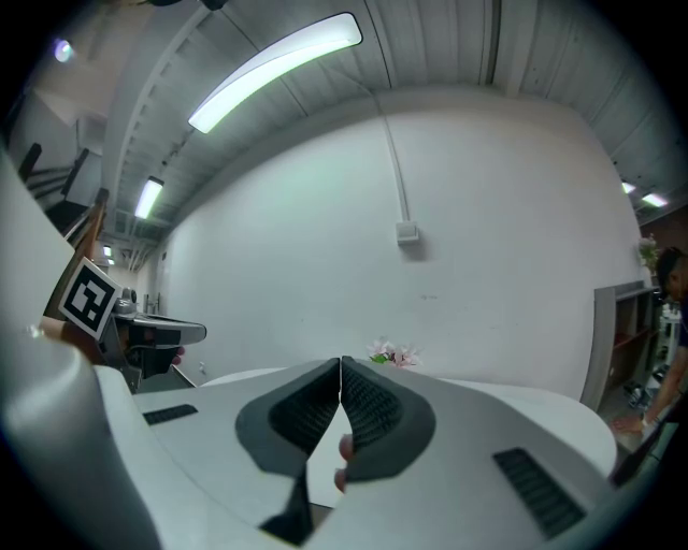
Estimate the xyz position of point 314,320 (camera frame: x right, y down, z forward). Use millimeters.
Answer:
(-139, 210, 741)

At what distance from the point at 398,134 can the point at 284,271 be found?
993 mm

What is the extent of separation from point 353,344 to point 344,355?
64mm

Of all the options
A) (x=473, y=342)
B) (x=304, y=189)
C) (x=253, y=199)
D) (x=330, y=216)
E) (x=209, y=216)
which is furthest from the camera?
(x=209, y=216)

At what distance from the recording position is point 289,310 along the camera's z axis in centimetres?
80.0

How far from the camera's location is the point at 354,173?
0.772 metres

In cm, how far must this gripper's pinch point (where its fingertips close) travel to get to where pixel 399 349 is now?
35.7

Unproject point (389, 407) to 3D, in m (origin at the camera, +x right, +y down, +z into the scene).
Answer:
(0.021, 0.062, 0.063)

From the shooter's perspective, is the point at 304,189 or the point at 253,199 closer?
the point at 304,189

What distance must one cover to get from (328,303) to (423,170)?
2.524 ft

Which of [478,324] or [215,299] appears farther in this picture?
[215,299]

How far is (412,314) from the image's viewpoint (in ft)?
1.949

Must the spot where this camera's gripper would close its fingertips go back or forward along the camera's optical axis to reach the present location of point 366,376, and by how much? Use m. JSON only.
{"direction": "back", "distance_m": 0.023}

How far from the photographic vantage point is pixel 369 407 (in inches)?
2.99

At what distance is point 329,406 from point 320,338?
66.2cm

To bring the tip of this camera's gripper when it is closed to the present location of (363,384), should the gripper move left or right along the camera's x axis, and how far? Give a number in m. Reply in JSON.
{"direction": "right", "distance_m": 0.018}

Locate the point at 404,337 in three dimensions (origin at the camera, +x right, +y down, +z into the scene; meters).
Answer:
(0.237, 0.242, 0.591)

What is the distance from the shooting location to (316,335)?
727 mm

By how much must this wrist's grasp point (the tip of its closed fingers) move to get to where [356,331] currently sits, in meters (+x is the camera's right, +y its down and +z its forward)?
(0.059, 0.182, 0.557)

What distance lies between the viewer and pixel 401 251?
0.640 meters

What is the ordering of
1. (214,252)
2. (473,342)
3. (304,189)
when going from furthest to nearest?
(214,252) → (304,189) → (473,342)

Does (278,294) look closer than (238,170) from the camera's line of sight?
Yes

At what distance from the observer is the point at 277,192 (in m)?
0.963

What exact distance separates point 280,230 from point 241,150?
1.334 meters

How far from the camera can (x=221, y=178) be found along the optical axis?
138.2cm

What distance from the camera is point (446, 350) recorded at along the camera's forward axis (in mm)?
525

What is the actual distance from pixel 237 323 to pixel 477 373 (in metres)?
1.318
